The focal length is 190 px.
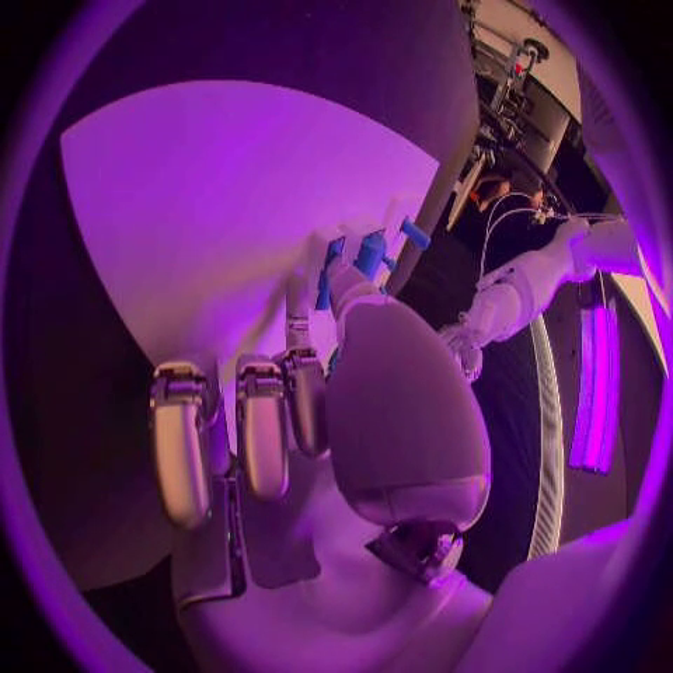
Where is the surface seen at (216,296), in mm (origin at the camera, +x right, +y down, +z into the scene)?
(-60, -16, 86)

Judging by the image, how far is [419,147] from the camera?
16.1 centimetres

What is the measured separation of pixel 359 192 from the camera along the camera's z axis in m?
0.133

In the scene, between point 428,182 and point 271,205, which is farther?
point 428,182

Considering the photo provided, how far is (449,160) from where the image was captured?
282mm

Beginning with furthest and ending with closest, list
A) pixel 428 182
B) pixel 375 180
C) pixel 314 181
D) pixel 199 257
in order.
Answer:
1. pixel 428 182
2. pixel 375 180
3. pixel 314 181
4. pixel 199 257

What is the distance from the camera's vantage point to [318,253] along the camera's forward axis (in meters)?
0.126

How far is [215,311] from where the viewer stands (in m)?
0.090

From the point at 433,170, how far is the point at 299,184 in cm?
28.0

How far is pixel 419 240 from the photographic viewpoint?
0.744 ft

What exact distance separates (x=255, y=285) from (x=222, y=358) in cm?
4.6

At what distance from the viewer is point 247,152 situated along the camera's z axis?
5.8 centimetres

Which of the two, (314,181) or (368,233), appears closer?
(314,181)

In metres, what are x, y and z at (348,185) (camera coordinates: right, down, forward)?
(0.011, -0.084, 0.118)

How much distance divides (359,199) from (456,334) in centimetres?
31.0

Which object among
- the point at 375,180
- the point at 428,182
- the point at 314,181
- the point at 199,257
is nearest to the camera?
the point at 199,257

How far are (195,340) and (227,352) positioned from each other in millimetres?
29

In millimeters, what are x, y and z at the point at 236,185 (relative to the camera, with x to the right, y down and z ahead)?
(-40, -50, 63)

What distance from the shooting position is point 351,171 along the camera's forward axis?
0.366 ft

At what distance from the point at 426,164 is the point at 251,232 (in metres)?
0.257

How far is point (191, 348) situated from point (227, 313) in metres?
0.026

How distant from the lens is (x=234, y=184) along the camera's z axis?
63 mm

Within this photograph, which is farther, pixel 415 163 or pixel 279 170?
pixel 415 163
